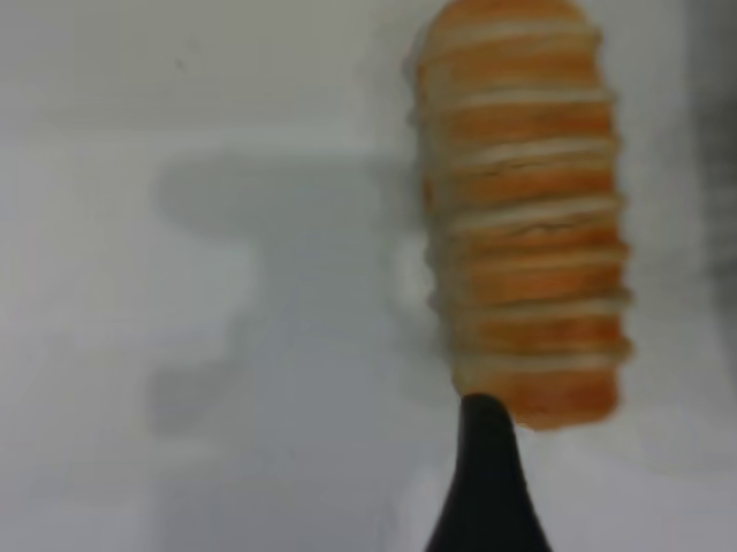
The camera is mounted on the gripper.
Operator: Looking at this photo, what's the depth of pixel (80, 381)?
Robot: 24.2cm
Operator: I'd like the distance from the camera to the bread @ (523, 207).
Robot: 21.6cm
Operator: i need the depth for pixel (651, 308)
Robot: 26.6cm
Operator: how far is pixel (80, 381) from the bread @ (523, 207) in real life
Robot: 15.8cm
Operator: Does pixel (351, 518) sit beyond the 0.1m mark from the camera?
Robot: yes
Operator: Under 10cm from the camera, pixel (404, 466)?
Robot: no
